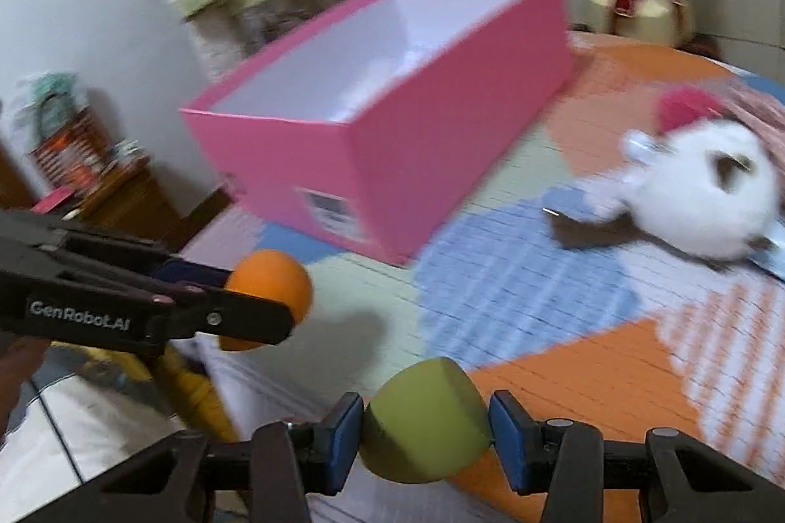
Prompt: If the wrist camera were rolled a full turn about its viewing axis before the shot, which side of the green sponge would the white plush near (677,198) appear on, left or right?
(A) right
(B) left
Response: (A) right

Prompt: After a horizontal flip of the image, would the white plush sit on the right side of the green sponge?
(A) yes
(B) no
Response: (B) no

Prompt: Which would take fewer copies to span the length of a table: the green sponge or the white plush?
(A) the green sponge
(B) the white plush
Response: (B) the white plush

Prompt: Rebuilding this photo as paper cutout layers, should the white plush be placed in front of the green sponge?
(A) no
(B) yes
Response: (A) no

Prompt: Claim one: the white plush is bigger than the green sponge. Claim two: the green sponge is bigger than the white plush. Which claim is false, claim one or claim two?
(A) claim two
(B) claim one
Response: (A) claim two

Prompt: Suppose the wrist-camera picture is spun 180 degrees. Of the white plush or the green sponge, which ends up closer to the image's bottom?
(A) the white plush
(B) the green sponge
Response: (A) the white plush

